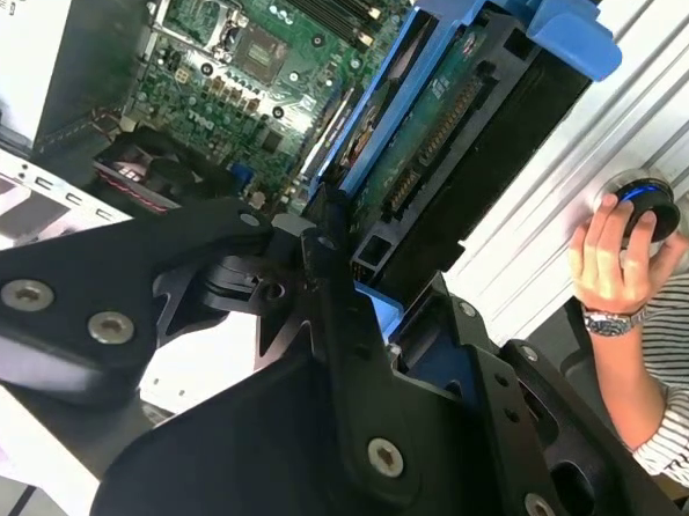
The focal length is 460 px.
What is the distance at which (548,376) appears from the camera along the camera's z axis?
11.0 centimetres

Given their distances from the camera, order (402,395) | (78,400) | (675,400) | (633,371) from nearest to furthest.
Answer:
(78,400)
(402,395)
(633,371)
(675,400)

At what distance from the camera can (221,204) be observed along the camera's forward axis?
0.11m

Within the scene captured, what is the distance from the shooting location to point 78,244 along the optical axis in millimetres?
77

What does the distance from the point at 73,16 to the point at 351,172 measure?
0.24m

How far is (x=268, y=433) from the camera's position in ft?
0.22

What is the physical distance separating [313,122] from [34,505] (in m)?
1.29

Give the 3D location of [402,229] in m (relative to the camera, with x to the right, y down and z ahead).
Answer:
(0.015, -0.008, 0.122)

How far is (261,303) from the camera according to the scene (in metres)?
0.11

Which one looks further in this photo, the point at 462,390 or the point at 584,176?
the point at 584,176

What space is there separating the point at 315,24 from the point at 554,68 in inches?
13.72

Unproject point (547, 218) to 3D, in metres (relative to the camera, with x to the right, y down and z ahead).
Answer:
(0.225, -0.044, 0.511)

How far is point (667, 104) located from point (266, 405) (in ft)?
1.72

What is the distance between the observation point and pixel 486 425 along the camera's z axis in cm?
8.0

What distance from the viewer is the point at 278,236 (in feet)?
0.37

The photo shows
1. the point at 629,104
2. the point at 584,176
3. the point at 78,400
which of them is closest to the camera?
the point at 78,400

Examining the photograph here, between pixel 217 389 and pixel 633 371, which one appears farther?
pixel 217 389

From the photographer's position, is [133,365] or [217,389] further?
[217,389]

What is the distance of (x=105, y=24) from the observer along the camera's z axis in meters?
0.33

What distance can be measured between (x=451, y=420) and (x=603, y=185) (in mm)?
490

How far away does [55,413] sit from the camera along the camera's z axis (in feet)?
0.20

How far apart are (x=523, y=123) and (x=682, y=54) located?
1.447ft

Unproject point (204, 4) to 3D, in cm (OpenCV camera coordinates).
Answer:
(-12.2, -22.1, 39.4)
